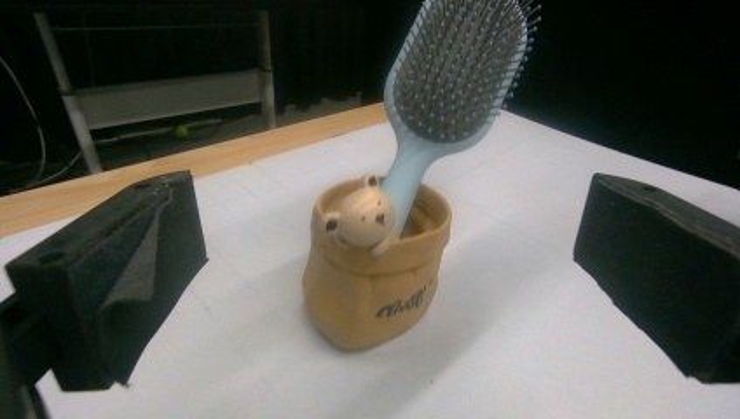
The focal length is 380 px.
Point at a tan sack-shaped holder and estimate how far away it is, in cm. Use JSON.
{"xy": [376, 280], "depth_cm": 19.1}
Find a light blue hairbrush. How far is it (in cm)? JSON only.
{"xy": [454, 82], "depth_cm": 22.1}
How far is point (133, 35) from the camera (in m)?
1.419
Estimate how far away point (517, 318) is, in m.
0.252
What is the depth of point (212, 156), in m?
0.433
